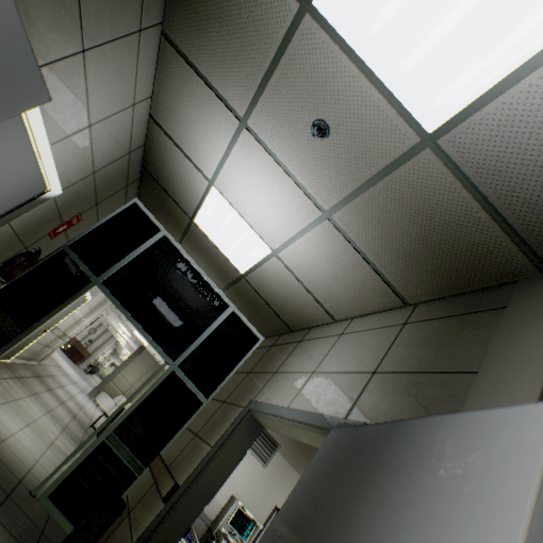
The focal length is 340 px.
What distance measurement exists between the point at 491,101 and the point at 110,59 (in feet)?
8.28

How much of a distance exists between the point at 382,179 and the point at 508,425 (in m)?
1.63

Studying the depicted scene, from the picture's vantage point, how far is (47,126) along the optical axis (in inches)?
98.2

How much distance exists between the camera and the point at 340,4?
170 cm

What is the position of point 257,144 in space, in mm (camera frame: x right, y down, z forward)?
(-125, -1048, 2727)

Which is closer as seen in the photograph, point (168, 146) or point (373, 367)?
point (373, 367)

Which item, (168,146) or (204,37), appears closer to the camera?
(204,37)

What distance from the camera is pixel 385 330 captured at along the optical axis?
2839 mm

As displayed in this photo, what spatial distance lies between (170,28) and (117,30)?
1.40ft

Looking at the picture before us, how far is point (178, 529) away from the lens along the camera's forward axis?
2.96 m

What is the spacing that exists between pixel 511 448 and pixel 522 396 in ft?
2.53

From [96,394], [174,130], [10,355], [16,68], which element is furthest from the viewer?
[96,394]

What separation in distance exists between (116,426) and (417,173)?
4429 millimetres

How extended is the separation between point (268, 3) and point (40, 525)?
16.5ft

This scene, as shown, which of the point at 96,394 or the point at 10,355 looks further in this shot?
the point at 96,394

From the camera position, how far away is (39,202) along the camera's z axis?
3242 mm

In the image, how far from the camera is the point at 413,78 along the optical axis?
5.66 feet

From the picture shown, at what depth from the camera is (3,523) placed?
2.97m

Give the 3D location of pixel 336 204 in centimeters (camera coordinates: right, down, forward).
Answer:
(49, -52, 264)

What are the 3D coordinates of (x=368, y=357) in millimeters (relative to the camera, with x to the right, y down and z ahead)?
(728, 641, 2696)

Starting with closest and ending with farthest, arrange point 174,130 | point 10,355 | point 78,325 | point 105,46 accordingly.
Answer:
point 105,46 → point 174,130 → point 10,355 → point 78,325

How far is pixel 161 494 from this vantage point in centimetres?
330

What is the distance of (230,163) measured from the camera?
10.2 feet
